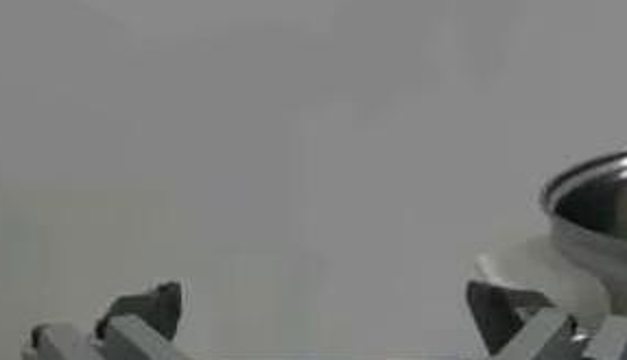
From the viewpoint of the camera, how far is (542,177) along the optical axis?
66.0cm

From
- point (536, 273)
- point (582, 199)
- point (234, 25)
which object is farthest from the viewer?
point (234, 25)

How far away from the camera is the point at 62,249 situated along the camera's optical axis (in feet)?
2.223

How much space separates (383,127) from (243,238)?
0.165 m

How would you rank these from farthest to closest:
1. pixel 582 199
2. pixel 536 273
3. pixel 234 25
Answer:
pixel 234 25 → pixel 582 199 → pixel 536 273

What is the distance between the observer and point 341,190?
66.3 centimetres

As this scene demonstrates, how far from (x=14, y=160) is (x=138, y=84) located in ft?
0.460

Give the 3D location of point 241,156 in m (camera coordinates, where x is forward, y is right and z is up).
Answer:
(0.658, -0.067, 0.023)

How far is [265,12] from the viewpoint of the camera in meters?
0.634

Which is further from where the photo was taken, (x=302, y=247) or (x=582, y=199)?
(x=302, y=247)

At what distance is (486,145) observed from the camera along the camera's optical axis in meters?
0.654

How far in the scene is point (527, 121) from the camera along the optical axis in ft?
2.131

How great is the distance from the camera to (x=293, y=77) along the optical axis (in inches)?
25.36

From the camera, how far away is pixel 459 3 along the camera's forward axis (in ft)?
2.068

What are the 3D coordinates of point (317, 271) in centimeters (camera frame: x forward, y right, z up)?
(67.7, 0.3, -8.4)

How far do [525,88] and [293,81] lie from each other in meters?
0.207

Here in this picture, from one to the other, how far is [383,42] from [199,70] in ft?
0.549

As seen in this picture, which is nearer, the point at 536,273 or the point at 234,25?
the point at 536,273

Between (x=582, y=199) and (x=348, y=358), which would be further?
(x=348, y=358)

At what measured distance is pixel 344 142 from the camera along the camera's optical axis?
65.5cm

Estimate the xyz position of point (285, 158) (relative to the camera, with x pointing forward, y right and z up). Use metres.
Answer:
(0.658, -0.027, 0.021)

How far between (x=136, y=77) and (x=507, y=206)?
35.9 centimetres

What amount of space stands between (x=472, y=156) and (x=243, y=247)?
8.92 inches
